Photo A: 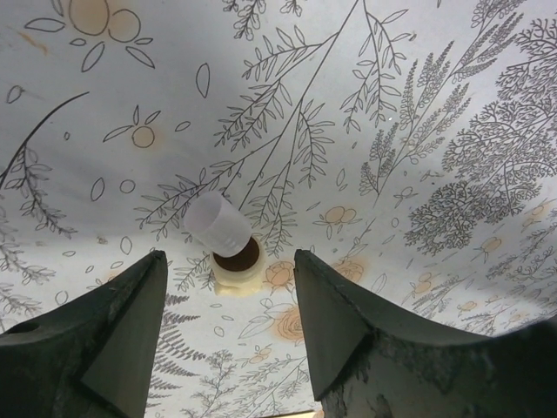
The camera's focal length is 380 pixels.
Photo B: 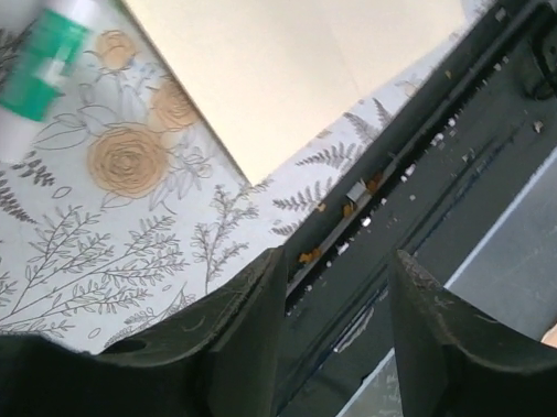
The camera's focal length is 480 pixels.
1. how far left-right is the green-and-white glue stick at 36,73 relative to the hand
left by 13.0 cm
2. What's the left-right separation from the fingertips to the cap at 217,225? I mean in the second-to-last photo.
left by 0.5 cm
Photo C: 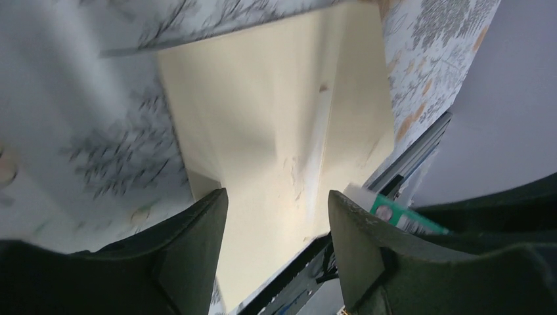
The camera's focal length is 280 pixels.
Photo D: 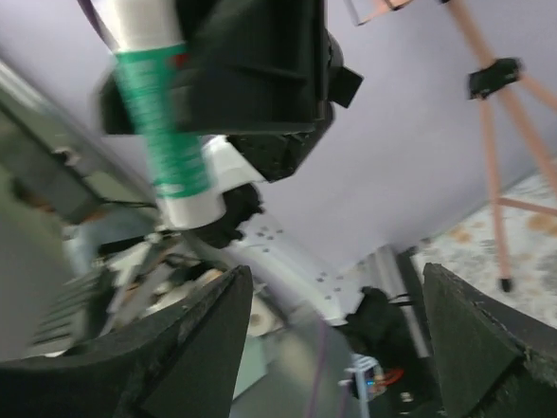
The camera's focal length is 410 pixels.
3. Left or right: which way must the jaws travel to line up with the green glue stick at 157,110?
left
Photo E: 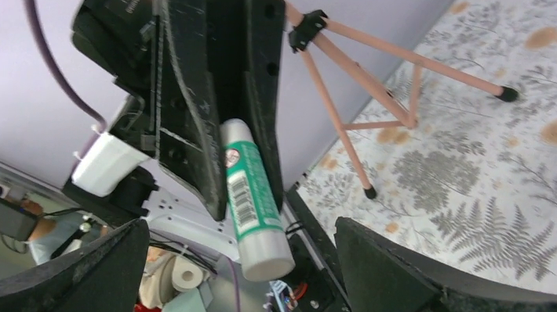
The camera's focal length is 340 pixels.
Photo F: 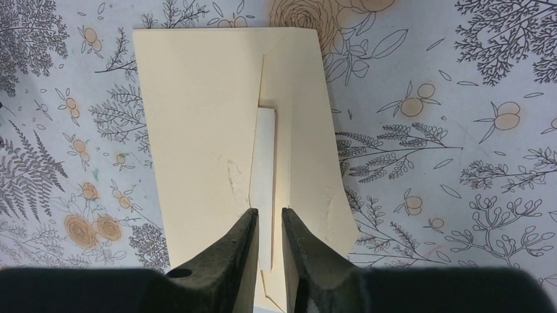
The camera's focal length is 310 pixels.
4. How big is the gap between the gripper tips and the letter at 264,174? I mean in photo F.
approx. 7.2 cm
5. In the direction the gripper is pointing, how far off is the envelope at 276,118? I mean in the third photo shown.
approx. 3.7 cm
